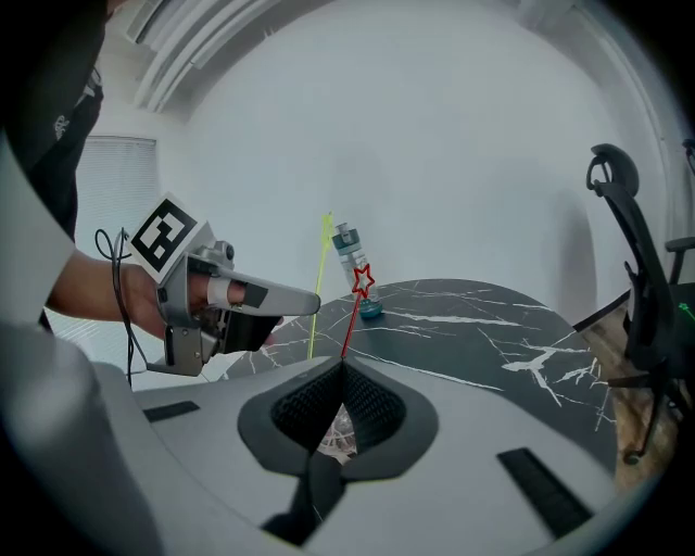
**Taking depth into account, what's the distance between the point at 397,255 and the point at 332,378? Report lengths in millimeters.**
673mm.

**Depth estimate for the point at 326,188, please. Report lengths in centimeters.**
69cm.

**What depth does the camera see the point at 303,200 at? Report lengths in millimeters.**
726mm.

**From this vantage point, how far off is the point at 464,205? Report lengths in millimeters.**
566mm.

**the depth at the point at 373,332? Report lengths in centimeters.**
37cm.

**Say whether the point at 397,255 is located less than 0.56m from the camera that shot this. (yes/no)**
No.

